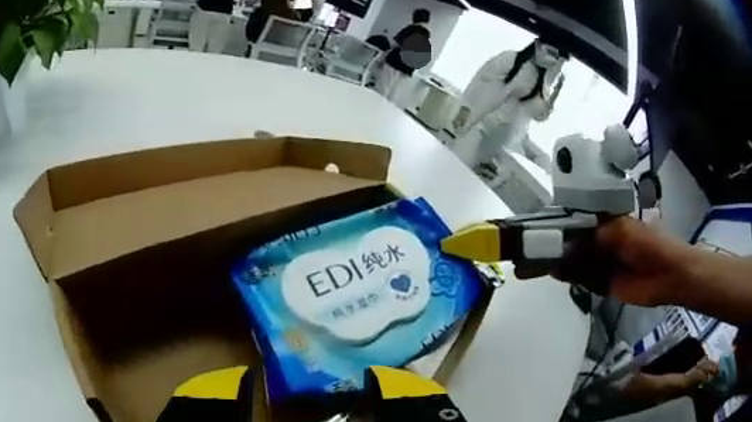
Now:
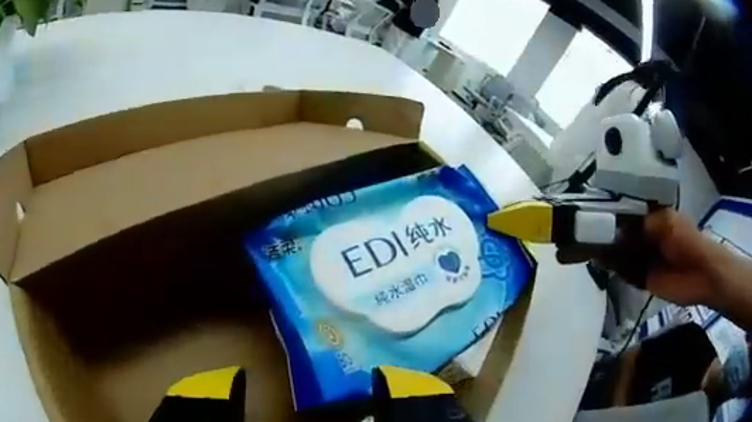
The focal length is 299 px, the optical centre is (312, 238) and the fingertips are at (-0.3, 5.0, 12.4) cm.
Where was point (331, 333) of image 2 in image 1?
[297, 341]
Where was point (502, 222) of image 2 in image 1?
[454, 246]
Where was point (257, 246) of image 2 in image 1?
[239, 272]
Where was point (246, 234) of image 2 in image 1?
[230, 263]
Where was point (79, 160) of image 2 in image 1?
[94, 191]
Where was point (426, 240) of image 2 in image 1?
[380, 265]
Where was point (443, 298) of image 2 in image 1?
[392, 313]
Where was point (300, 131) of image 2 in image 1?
[284, 174]
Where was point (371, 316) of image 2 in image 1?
[330, 328]
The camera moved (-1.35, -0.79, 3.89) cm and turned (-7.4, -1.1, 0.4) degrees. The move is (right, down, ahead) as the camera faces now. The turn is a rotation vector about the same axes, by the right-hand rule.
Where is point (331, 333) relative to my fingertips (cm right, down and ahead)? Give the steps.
Same point in image 1: (297, 341)
Lens distortion: small
Without the rotation = (297, 341) rotated by (7.4, 1.1, -0.4) degrees = (304, 299)
Shift in y = 299 - 333 = -34 px
Pixels from centre = 299 - 238 = 61 px
Depth = (focal length × move down - pixels from centre × move ahead) / shift = (299 × (-0.79) - 61 × 3.89) / (-34) = (-236.21 - 237.29) / (-34) = -473.5 / (-34) = 13.9 cm
Right of the camera ≈ 0.9 cm
Down from the camera ≈ 4.6 cm
Offset = (right, down, depth) - fingertips = (0.9, 4.6, 13.9) - (-0.3, 5.0, 12.4) = (1.2, -0.4, 1.5) cm
If I closed now, would that point be between the fingertips? maybe
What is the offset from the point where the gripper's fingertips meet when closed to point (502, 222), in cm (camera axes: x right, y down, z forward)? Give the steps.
Same point in image 1: (454, 246)
Lens distortion: too large to triangulate
Depth by eye ≈ 17.2 cm
Right of the camera ≈ 12.8 cm
Down from the camera ≈ -1.1 cm
Offset = (right, down, depth) - fingertips = (12.8, -1.1, 17.2) - (-0.3, 5.0, 12.4) = (13.1, -6.1, 4.8) cm
If I closed now, would that point be between the fingertips? no
